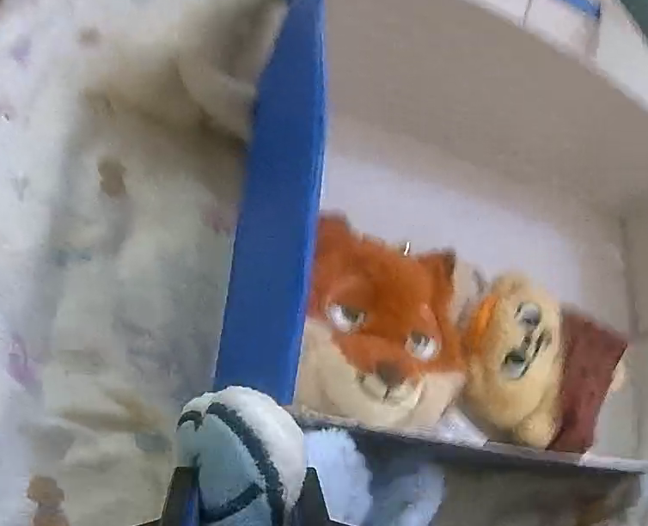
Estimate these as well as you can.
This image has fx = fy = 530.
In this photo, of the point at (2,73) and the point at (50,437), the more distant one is the point at (2,73).
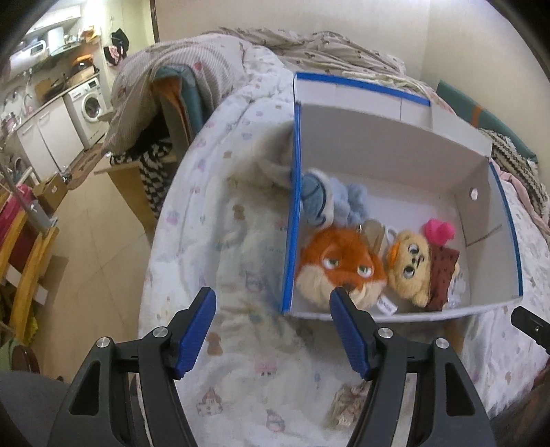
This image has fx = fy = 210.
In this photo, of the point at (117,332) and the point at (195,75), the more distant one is the point at (117,332).
